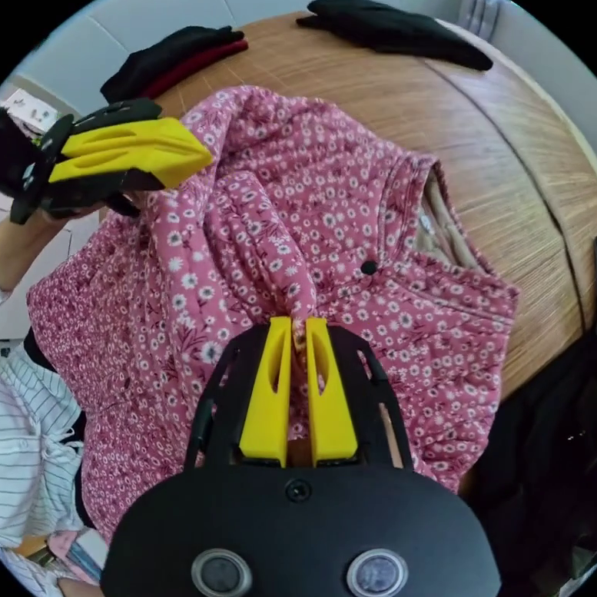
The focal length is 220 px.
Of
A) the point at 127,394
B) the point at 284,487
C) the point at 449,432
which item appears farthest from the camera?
the point at 127,394

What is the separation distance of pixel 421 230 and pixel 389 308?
11.1 centimetres

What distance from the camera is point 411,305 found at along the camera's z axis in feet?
0.689

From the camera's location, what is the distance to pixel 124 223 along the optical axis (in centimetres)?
26.1

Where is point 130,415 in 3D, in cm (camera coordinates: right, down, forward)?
(-26.5, 16.9, 23.9)

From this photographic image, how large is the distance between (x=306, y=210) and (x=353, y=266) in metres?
0.082

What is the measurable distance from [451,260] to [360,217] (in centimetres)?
12.4

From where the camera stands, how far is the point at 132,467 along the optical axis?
217mm

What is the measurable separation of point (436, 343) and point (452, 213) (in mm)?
177

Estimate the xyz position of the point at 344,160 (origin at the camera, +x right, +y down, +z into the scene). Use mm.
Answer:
(53, -167, 230)

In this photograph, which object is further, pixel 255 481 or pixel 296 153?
pixel 296 153

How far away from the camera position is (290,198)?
0.778ft

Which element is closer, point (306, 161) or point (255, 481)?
point (255, 481)

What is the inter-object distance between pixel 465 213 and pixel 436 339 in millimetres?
192

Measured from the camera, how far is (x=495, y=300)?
0.172 meters

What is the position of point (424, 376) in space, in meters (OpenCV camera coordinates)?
(0.137, 0.080, 0.196)

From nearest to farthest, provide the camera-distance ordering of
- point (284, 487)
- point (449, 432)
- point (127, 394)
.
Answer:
point (284, 487)
point (449, 432)
point (127, 394)

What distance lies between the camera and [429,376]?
196 millimetres

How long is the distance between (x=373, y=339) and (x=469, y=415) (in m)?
0.150

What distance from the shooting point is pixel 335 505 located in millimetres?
35

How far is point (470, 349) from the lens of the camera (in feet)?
0.591

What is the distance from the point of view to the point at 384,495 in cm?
3.6

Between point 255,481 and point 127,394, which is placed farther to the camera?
point 127,394
